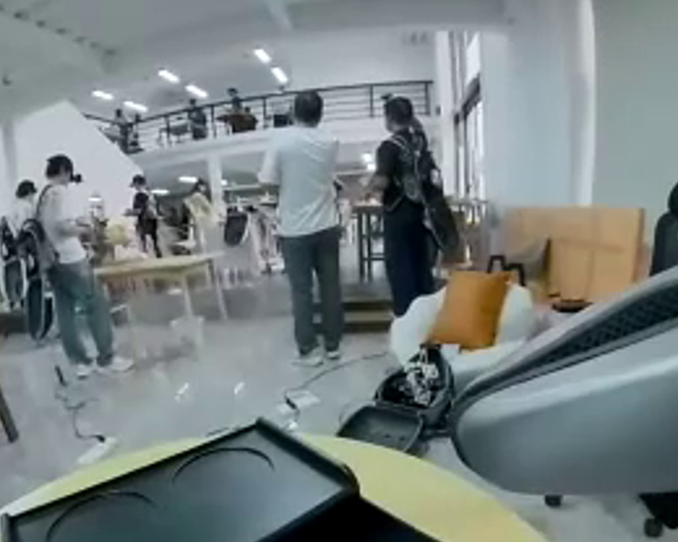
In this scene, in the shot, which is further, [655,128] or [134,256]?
[134,256]

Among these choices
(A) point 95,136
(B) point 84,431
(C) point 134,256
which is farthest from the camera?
(A) point 95,136

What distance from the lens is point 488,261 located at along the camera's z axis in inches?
130.99

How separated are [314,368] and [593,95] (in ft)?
9.094

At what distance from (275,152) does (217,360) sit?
153.7 cm

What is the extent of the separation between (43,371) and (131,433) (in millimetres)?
1652

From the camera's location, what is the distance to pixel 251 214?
181.52 inches

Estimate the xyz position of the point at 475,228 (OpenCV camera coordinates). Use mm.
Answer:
(1520, -516, 4372)

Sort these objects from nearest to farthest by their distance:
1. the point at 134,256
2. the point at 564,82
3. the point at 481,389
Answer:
the point at 481,389 → the point at 564,82 → the point at 134,256

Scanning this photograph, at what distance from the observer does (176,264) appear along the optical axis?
309.3 centimetres

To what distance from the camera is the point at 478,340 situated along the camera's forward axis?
2.194m

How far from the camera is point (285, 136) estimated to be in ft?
8.609

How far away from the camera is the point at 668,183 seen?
6.025ft

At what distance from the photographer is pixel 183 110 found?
4.823 m

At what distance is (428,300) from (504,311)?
519 mm

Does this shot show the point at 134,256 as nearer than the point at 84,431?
No

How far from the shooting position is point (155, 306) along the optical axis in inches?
143.74

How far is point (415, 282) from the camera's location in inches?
125.38

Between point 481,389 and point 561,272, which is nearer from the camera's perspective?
point 481,389

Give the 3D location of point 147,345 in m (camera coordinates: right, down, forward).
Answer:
(-1.693, 0.601, 3.251)

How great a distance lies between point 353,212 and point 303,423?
303.2 cm

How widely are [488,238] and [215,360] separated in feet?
10.330

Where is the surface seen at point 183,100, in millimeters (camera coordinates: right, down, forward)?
(-1956, -2248, 4934)
